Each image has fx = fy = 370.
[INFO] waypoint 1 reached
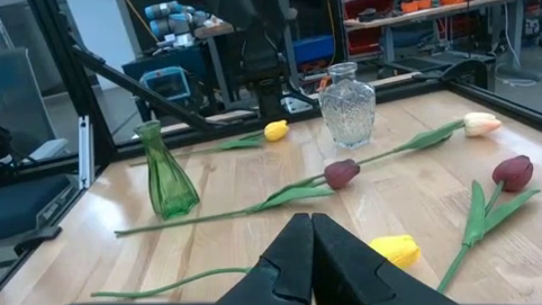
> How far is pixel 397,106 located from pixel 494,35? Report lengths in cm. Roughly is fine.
418
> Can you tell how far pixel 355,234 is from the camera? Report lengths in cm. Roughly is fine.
38
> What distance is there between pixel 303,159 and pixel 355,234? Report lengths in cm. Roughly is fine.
22
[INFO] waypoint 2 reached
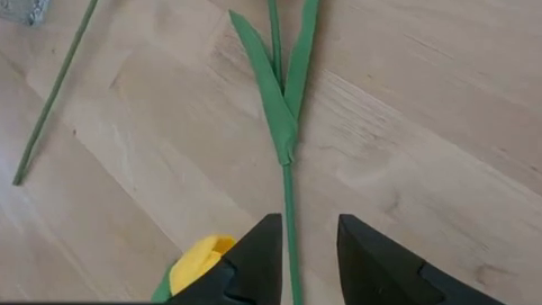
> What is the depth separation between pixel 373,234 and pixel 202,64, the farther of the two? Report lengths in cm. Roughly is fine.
16
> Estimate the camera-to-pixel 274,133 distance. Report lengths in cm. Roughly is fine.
20
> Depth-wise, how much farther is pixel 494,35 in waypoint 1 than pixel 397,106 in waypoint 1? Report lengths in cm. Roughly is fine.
331
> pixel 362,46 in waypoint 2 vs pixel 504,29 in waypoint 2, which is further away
pixel 362,46 in waypoint 2
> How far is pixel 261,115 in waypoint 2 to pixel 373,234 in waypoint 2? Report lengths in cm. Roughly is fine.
14
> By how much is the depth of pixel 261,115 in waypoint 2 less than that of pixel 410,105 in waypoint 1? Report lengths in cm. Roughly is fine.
49
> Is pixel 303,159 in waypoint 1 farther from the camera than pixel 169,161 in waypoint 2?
yes
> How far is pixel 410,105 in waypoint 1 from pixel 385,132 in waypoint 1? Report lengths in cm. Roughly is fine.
14
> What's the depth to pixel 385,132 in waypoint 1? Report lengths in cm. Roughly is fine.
62
